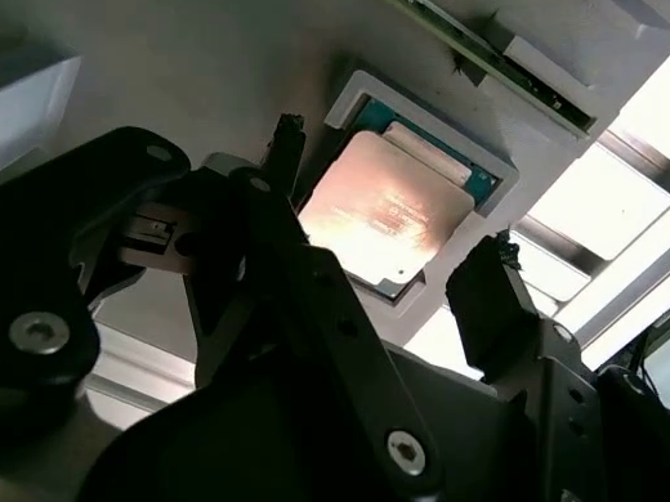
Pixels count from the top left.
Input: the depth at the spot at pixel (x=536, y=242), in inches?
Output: 7.2 inches
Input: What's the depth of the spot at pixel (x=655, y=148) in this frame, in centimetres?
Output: 16.2 centimetres
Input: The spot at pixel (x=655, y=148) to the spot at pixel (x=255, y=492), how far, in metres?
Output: 0.165 metres
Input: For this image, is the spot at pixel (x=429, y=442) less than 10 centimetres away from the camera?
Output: Yes
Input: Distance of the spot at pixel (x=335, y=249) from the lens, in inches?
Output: 6.4 inches
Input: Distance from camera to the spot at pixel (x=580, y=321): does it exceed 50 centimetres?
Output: No
